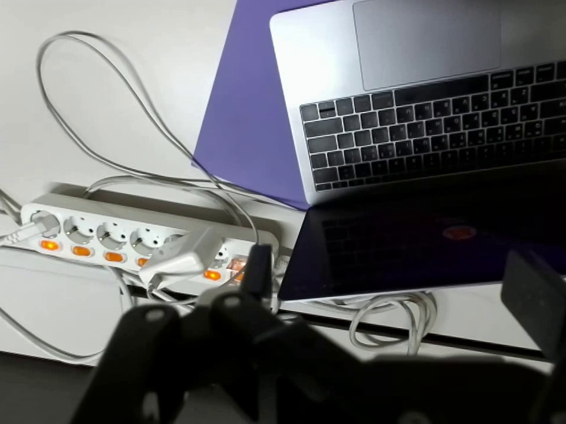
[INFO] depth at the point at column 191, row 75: 483 mm
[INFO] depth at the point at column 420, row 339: 557 mm
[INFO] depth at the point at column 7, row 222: 615 mm
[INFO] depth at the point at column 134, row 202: 568 mm
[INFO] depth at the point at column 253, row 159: 515 mm
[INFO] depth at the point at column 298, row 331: 96 mm
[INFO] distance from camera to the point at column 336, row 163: 490 mm
